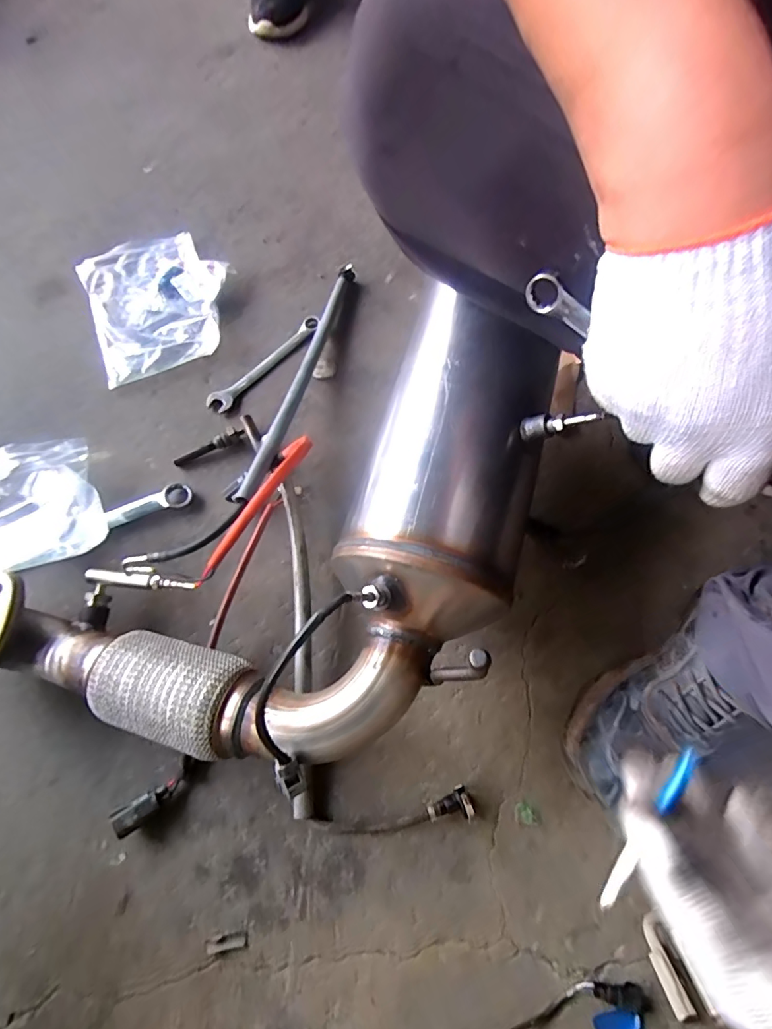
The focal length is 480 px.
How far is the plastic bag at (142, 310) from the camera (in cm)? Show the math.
Edge pixels: (89, 307), (229, 267)
Real size across the view ≈ 20.3 cm
Size in pixels = √((229 − 89)² + (307 − 267)²) = 146 px
Depth = focal length × real size ÷ size in pixels = 480 × 20.3 ÷ 146 = 66.7 cm
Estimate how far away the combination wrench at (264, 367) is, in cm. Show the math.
Edge pixels: (207, 408), (318, 319)
Real size across the view ≈ 18.7 cm
Size in pixels = √((318 − 207)² + (408 − 319)²) = 142 px
Depth = focal length × real size ÷ size in pixels = 480 × 18.7 ÷ 142 = 63.2 cm
